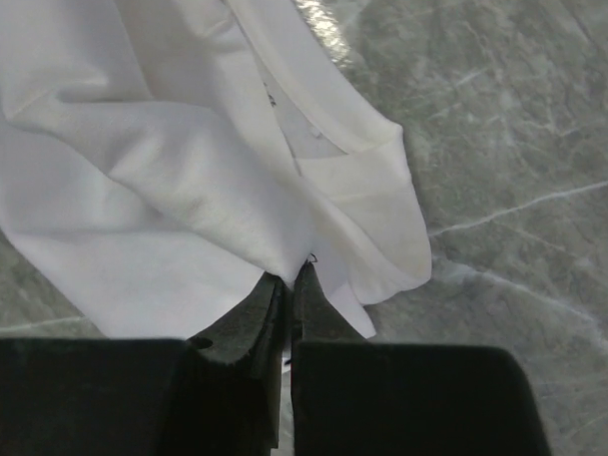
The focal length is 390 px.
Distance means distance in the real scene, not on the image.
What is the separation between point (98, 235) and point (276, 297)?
0.476ft

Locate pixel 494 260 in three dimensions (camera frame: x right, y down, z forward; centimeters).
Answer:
(10.8, 1.9, 22.1)

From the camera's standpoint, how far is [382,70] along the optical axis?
0.204m

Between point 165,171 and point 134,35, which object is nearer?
point 165,171

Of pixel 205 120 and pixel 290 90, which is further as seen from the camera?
pixel 290 90

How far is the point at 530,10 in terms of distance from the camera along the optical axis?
187 millimetres

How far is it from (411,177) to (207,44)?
5.17 inches

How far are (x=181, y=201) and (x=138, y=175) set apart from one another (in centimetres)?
1.8

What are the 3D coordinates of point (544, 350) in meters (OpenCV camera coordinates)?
(0.143, 0.073, 0.231)

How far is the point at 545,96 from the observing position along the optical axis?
19.6 cm

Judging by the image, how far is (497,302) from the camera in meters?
0.227

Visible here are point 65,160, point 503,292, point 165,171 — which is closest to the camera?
point 165,171

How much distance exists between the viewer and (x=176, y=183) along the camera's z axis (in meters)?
0.138

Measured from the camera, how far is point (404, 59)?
201 millimetres

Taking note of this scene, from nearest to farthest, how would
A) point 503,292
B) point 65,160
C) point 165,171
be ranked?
point 165,171
point 65,160
point 503,292

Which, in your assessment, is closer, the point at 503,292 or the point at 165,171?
the point at 165,171

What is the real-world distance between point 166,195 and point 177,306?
105 millimetres

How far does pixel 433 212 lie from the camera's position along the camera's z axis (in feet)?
0.719

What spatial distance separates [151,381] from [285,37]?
205mm

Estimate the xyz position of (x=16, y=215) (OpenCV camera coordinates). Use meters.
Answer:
(-0.152, -0.007, 0.206)

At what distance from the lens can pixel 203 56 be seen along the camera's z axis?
20.8 centimetres

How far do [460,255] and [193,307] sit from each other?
15.5 centimetres

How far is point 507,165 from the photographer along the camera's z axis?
207 mm
